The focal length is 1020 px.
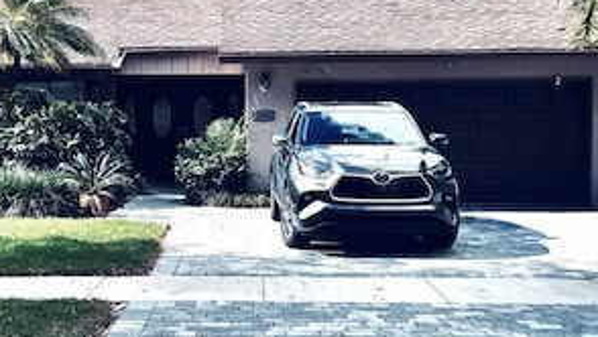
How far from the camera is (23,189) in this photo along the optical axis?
14953mm

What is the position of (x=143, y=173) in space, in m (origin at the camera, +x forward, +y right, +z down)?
(22.14, -3.40, 0.11)

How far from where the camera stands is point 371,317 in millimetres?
8224

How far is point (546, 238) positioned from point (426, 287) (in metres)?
4.41

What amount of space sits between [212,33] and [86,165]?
519 centimetres

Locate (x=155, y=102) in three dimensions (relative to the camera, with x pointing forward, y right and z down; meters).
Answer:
(21.88, -3.09, -1.43)

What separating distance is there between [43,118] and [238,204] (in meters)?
3.65

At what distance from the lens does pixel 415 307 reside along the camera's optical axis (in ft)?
28.5

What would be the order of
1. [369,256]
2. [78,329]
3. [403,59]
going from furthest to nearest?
[403,59], [369,256], [78,329]

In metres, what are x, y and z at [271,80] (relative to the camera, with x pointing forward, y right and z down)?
(17.77, -0.48, -1.54)

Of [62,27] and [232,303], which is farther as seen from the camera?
[62,27]

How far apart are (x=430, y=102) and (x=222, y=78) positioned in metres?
5.08

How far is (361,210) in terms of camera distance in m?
11.5

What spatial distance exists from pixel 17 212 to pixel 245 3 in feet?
22.5

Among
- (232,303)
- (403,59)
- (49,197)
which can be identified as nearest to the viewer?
(232,303)

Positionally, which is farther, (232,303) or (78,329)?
(232,303)

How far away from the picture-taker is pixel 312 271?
10.7m

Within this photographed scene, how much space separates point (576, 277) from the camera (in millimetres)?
10499

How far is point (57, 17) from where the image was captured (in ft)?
61.7

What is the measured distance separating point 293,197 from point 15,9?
7.98 meters

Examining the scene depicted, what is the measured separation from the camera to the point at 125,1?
22.6m

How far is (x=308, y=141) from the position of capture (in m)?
12.8

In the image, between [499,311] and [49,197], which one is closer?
[499,311]
